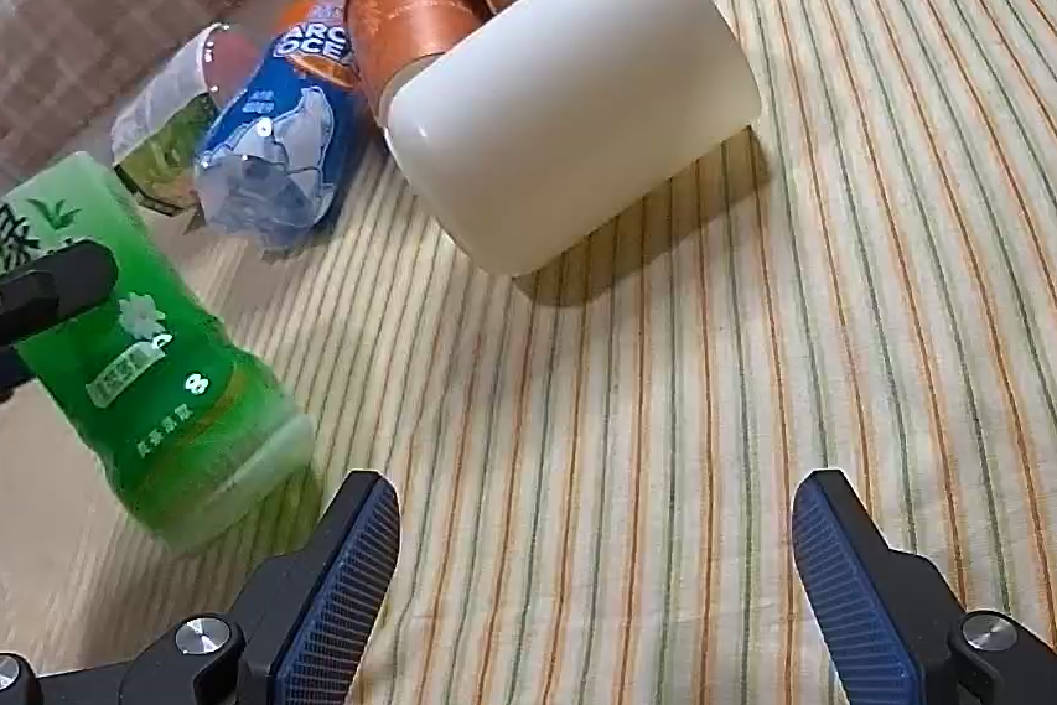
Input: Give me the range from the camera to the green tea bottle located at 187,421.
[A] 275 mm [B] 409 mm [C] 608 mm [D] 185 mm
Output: D
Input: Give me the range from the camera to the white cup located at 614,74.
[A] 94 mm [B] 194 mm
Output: B
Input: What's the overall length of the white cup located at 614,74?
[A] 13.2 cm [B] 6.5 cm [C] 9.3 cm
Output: C
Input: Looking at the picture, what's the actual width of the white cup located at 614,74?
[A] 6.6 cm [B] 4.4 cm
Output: A
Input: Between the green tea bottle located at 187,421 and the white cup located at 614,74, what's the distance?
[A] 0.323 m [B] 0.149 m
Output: B
